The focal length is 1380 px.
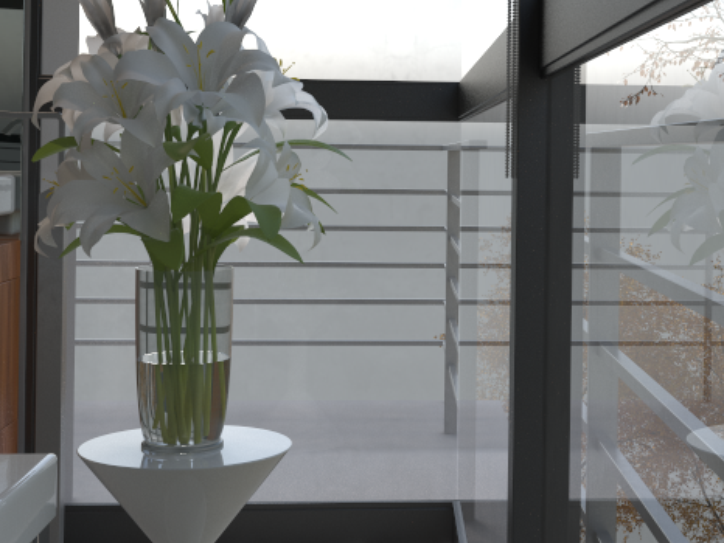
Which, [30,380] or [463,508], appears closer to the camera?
[30,380]

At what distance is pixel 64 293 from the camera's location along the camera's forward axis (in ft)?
9.71

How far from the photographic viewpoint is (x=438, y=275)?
18.1 ft

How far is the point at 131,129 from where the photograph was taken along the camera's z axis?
6.21 ft

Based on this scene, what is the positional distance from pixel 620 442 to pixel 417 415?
3569 cm

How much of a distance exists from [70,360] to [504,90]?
5.99 meters

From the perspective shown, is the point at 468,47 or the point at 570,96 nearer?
the point at 570,96

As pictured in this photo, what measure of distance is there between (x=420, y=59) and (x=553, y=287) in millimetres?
3252

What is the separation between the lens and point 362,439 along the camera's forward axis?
8.80 metres

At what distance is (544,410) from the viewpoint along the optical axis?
257 centimetres

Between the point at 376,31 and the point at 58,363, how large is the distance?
3063 mm

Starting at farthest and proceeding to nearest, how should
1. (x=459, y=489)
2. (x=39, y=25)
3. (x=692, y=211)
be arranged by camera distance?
1. (x=459, y=489)
2. (x=39, y=25)
3. (x=692, y=211)

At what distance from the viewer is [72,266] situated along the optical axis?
301 inches

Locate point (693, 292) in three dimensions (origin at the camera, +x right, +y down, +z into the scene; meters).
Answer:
(0.64, 0.04, 2.64)

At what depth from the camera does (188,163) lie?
7.37 ft

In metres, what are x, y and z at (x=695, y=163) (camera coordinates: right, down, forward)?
(0.37, -0.12, 1.52)

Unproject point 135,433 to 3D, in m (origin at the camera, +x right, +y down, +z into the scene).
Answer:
(-0.34, 0.24, 2.19)

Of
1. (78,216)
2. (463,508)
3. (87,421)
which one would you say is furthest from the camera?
(87,421)

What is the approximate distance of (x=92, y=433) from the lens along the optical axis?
8155 millimetres

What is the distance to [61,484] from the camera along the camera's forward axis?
299 cm

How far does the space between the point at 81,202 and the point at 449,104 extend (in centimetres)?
139

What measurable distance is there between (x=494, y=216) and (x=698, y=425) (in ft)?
1.84

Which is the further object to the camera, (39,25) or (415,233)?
(415,233)
